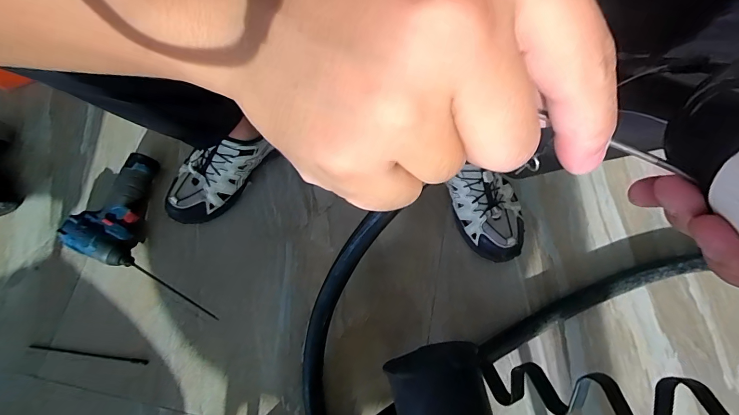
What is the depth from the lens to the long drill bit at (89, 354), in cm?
58.4
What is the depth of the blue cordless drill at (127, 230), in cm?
61.3
